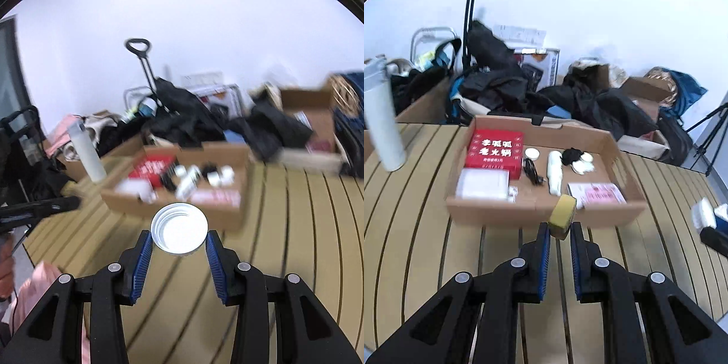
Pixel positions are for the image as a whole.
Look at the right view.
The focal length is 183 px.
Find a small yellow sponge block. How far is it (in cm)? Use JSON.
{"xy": [562, 213], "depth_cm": 11.7}
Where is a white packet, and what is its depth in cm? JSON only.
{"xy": [482, 185], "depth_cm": 26.3}
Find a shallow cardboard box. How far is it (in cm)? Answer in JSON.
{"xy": [489, 211], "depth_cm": 22.6}
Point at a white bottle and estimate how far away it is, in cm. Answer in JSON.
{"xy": [555, 173], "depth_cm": 33.9}
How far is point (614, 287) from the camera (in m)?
0.061
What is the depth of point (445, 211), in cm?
25.5
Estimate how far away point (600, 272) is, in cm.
7.2
